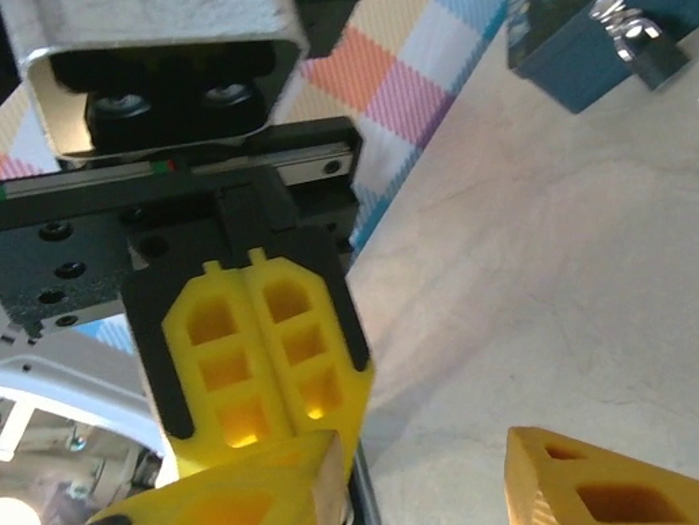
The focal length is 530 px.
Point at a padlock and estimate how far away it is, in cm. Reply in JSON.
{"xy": [640, 50], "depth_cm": 37.0}
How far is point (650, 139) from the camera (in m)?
0.369
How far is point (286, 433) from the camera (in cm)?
12.1
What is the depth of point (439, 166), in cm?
63.8
